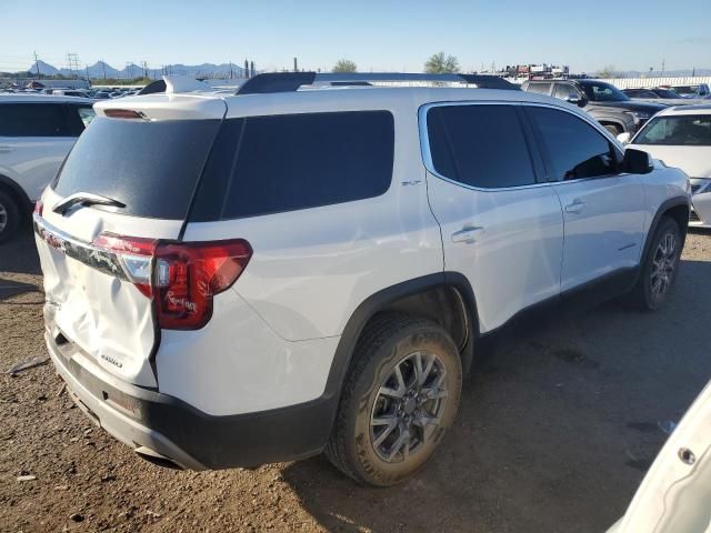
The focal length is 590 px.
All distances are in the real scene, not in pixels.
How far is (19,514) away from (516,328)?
2.72m

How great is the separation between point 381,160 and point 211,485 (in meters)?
1.79

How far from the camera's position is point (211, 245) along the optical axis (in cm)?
210

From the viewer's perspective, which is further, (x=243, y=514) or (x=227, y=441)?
(x=243, y=514)

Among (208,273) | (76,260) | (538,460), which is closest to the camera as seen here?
(208,273)

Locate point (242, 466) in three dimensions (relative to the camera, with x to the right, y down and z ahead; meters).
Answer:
(-0.45, 0.80, 2.38)

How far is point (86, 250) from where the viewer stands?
234 cm

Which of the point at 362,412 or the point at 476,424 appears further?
the point at 476,424

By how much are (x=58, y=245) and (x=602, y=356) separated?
11.8 ft

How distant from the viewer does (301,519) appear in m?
2.71

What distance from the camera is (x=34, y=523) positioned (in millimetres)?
2676

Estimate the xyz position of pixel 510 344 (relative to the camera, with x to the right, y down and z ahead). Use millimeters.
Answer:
(913, 461, 3498)

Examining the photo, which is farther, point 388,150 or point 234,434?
point 388,150

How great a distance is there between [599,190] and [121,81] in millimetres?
67342

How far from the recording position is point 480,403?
12.1 feet

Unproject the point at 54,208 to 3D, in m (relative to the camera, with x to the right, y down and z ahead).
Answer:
(-1.34, -0.26, 2.65)

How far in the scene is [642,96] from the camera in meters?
22.8

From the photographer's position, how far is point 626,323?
193 inches

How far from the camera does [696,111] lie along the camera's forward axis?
8414 mm

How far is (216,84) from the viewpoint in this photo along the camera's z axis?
331cm

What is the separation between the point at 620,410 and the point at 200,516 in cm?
247

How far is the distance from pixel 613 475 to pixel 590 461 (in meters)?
0.14

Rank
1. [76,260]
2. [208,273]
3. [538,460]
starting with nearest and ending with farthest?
1. [208,273]
2. [76,260]
3. [538,460]
